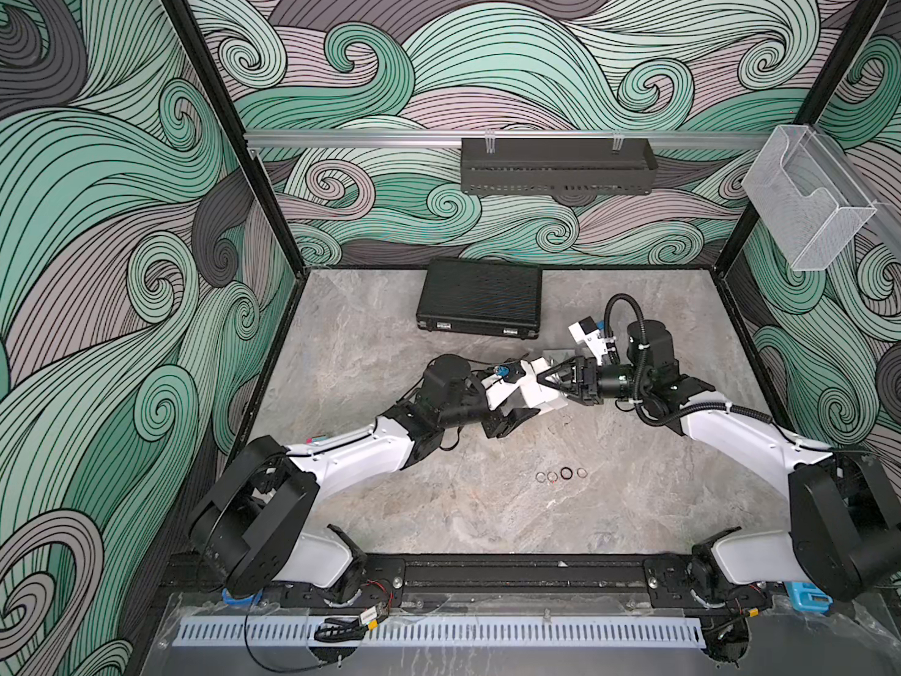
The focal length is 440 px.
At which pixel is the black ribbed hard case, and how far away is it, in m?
(475, 304), 1.125 m
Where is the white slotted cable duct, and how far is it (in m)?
(434, 632), 0.709 m
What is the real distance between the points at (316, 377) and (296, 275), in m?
0.386
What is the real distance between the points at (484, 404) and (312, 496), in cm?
33.2
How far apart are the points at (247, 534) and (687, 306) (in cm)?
106.7
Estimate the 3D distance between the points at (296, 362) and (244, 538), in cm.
66.1
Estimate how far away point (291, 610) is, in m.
0.722
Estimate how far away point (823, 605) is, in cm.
70.5
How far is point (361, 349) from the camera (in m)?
1.072
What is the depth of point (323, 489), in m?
0.481
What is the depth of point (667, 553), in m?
0.771
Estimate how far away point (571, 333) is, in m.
0.787
